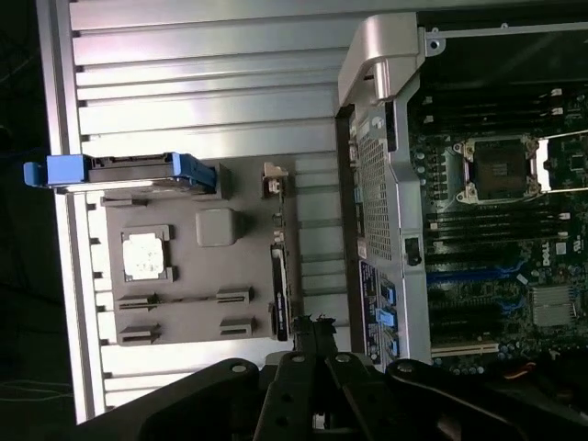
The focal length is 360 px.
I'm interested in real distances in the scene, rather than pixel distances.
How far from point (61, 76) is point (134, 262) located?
236mm

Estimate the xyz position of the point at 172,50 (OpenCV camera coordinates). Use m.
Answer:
(-0.141, -0.204, 0.417)

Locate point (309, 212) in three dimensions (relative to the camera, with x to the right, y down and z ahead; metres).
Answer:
(0.019, -0.014, 0.423)

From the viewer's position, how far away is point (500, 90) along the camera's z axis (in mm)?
400

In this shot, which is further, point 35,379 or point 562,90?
point 35,379

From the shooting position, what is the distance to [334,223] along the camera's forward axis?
423 mm

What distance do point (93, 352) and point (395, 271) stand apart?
0.367 metres

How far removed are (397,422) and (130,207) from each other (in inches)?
15.59

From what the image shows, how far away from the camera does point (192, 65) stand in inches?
16.44

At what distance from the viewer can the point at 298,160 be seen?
422 mm

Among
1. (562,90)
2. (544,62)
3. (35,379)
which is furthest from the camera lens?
(35,379)

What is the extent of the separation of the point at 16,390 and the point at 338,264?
142.0 cm

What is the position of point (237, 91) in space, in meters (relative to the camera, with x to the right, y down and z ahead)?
(-0.065, -0.156, 0.421)

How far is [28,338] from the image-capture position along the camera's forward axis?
1.247 meters

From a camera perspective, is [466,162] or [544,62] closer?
[544,62]

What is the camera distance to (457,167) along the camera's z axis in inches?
15.88

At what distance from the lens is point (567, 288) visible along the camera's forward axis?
0.405m

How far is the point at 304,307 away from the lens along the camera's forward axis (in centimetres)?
42.6

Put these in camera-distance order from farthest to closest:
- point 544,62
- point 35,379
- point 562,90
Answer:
1. point 35,379
2. point 562,90
3. point 544,62

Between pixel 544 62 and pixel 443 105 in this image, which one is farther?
pixel 443 105

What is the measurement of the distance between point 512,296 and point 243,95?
15.20 inches

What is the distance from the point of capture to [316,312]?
0.426 m

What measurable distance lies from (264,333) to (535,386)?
0.943ft
